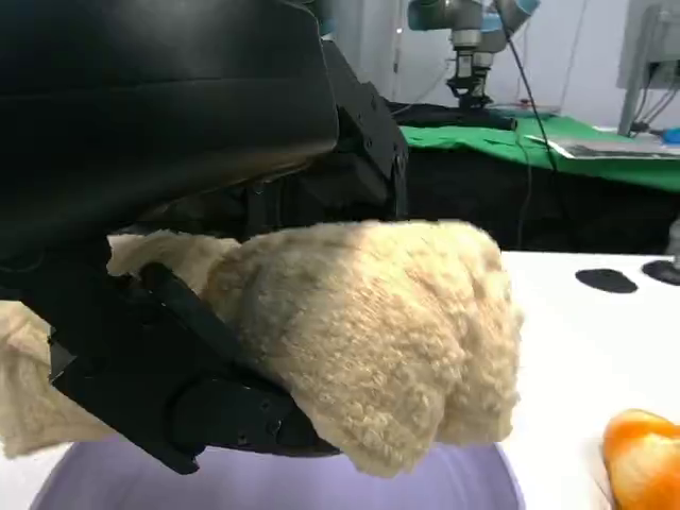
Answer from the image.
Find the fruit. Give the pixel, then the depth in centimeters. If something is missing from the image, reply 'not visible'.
643,468, 17.5cm
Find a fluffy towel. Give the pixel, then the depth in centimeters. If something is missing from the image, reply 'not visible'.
372,330, 8.9cm
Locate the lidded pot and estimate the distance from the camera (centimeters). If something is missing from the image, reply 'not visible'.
not visible
